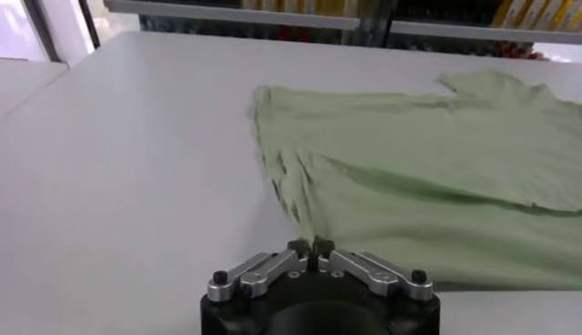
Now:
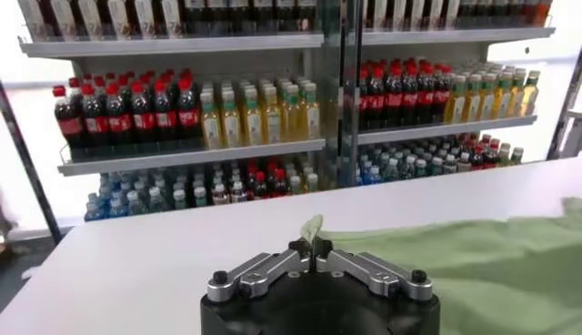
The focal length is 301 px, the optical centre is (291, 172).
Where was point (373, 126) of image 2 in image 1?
[413, 13]
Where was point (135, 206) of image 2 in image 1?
hidden
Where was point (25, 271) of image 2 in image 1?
hidden
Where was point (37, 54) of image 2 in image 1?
out of view
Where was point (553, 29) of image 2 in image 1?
out of view
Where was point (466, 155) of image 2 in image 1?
hidden
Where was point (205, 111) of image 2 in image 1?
out of view
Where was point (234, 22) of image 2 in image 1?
out of view
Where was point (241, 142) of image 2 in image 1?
[276, 7]
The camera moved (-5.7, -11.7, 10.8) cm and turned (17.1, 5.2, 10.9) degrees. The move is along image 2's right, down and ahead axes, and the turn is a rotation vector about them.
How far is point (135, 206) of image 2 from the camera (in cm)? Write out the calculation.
In image 1: hidden, so can't triangulate
Depth by eye ≈ 102.9 cm
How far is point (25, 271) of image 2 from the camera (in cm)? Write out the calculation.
In image 1: hidden, so can't triangulate
Depth by eye ≈ 149.6 cm
